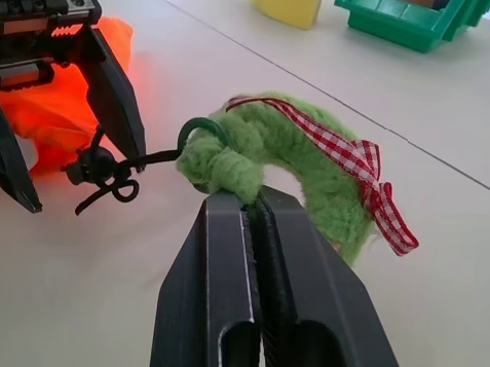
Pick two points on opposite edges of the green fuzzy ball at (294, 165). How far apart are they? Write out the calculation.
Real size ≈ 5.8 cm
Edge pixels: (210, 124), (403, 220)
Apparent size = sqrt((403 - 210)^2 + (220 - 124)^2) = 216 px
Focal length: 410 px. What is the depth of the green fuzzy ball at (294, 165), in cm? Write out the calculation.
Distance = focal length * real size / apparent size = 410 * 5.8 / 216 = 11.0 cm
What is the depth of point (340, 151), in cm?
11.2
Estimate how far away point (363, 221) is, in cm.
11.1
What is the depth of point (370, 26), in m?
0.455
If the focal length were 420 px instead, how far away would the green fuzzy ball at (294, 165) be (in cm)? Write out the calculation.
Distance = focal length * real size / apparent size = 420 * 5.8 / 216 = 11.3 cm
